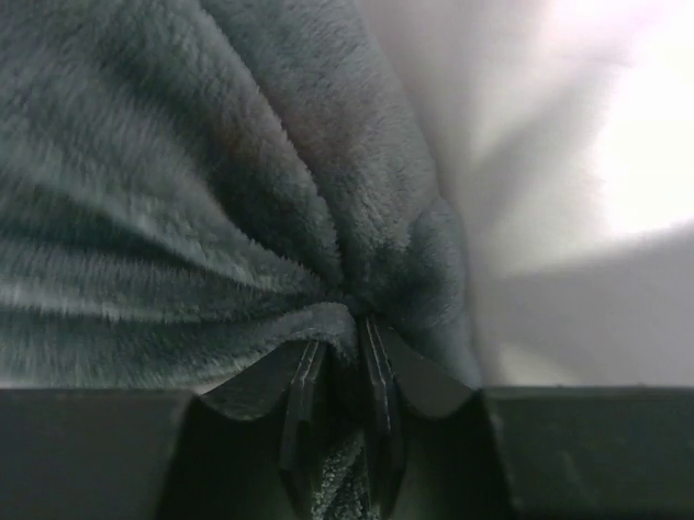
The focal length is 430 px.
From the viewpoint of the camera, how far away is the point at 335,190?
0.114 meters

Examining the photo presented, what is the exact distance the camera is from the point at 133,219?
0.350 feet

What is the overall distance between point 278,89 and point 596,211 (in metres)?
0.083

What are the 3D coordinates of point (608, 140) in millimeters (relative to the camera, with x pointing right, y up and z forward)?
(58, 27, 95)

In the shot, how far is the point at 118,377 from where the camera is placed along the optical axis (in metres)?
0.117

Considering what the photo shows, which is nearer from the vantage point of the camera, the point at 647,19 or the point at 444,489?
the point at 444,489

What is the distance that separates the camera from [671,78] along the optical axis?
3.24 inches

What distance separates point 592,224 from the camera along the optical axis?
0.341 ft

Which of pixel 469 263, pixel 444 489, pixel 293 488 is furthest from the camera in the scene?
pixel 469 263

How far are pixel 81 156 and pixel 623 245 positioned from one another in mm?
131

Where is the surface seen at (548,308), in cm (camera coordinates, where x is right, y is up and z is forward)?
(5.7, -1.4, 12.2)

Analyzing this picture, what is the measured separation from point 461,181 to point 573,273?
0.143 ft

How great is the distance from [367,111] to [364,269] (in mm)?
42

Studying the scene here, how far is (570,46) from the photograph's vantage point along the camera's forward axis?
97mm

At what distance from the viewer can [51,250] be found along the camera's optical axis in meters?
0.109

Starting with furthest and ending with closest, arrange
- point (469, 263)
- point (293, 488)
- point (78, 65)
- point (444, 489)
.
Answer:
point (469, 263) > point (78, 65) > point (293, 488) > point (444, 489)

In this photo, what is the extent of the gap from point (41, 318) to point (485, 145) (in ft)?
0.430

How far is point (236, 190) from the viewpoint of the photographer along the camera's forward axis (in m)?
0.112

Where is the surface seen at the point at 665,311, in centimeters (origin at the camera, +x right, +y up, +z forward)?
(7.1, -1.1, 9.5)

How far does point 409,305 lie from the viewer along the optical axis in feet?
0.404

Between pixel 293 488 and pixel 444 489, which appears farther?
pixel 293 488

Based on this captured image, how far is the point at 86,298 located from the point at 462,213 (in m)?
0.112

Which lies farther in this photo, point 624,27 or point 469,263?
point 469,263
